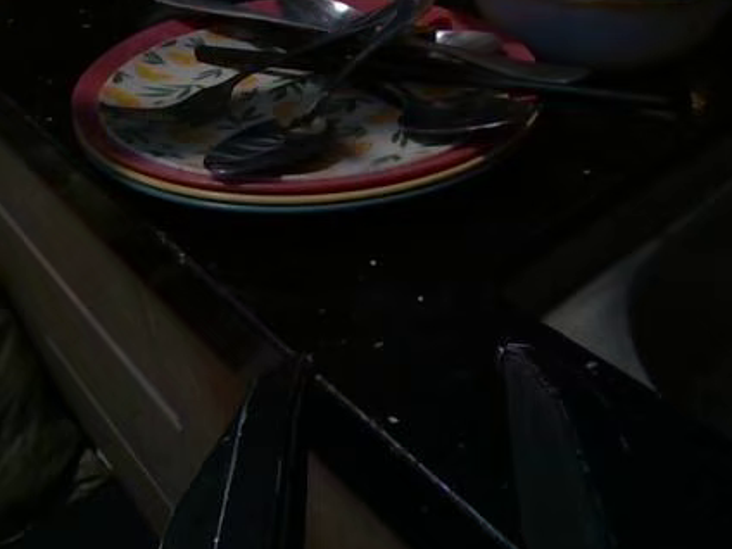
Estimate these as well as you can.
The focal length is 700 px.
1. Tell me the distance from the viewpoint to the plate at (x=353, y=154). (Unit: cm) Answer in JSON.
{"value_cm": 27.3}
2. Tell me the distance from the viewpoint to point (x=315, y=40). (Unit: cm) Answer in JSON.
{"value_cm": 34.9}
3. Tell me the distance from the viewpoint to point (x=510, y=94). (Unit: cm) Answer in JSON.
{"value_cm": 29.3}
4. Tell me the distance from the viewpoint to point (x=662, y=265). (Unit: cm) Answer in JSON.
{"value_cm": 30.4}
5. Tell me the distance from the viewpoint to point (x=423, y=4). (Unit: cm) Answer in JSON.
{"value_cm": 35.9}
